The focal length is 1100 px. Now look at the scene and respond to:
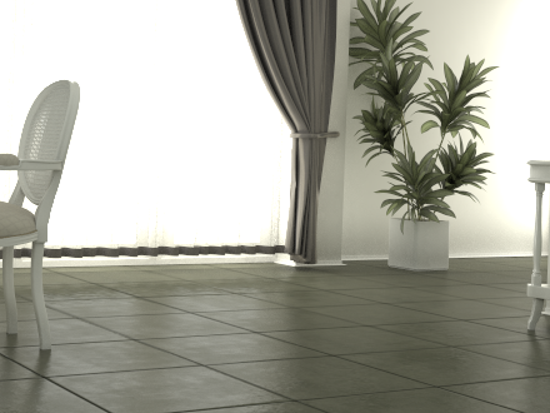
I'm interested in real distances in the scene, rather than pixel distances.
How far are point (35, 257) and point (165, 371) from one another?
0.73m

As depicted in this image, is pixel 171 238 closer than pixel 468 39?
Yes

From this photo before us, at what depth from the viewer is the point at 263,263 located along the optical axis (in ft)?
26.3

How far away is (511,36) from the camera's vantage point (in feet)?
30.7

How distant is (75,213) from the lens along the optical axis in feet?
22.7

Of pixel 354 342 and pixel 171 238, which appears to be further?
pixel 171 238

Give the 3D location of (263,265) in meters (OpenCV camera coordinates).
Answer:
(-0.09, 0.42, 7.85)

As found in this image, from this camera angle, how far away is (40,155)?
14.7 ft

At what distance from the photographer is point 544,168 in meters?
5.21

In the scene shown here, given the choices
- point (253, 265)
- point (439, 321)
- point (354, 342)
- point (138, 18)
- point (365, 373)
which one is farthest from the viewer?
point (253, 265)

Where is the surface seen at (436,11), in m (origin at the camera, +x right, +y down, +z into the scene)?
(1.31, -1.57, 8.89)

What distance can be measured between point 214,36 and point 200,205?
1150 mm

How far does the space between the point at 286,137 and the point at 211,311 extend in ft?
8.35

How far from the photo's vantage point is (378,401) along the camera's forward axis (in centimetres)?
361

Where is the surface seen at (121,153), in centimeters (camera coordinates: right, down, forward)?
(-98, -34, 703)

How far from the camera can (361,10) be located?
26.7 ft

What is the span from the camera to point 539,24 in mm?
9513

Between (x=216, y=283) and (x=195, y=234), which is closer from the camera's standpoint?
(x=216, y=283)

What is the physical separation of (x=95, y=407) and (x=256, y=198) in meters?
4.32

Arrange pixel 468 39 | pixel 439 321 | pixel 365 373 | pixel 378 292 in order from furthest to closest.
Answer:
pixel 468 39 → pixel 378 292 → pixel 439 321 → pixel 365 373

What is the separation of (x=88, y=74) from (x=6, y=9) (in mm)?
683

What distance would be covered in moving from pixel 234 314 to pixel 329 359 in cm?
117

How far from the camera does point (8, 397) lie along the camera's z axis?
3.44 m
